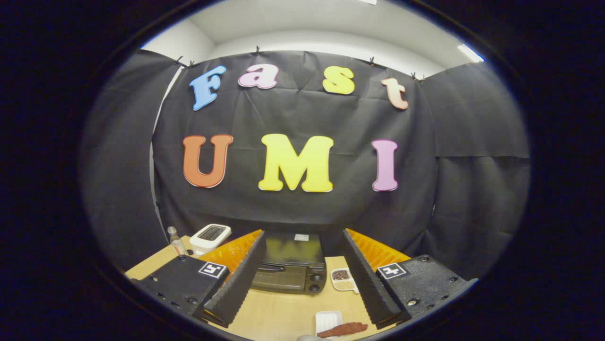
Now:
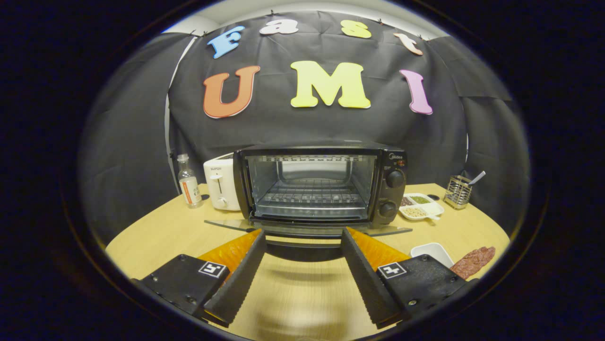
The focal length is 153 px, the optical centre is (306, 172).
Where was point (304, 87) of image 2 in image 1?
[271, 168]
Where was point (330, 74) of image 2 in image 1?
[298, 153]
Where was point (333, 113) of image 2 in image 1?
[297, 196]
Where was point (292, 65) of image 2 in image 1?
[263, 139]
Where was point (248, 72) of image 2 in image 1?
[222, 143]
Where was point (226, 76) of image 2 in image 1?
[202, 141]
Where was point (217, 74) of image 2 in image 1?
[194, 135]
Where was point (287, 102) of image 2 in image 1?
[255, 183]
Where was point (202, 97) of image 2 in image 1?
[181, 159]
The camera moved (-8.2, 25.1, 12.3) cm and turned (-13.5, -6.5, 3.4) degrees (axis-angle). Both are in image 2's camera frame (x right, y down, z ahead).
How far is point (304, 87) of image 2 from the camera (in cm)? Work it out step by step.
Match in image 1: (271, 168)
Lens distortion: too large to triangulate
Depth ~ 57.7 cm
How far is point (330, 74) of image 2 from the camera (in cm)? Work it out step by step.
Match in image 1: (298, 153)
Lens distortion: too large to triangulate
Depth ~ 55.8 cm
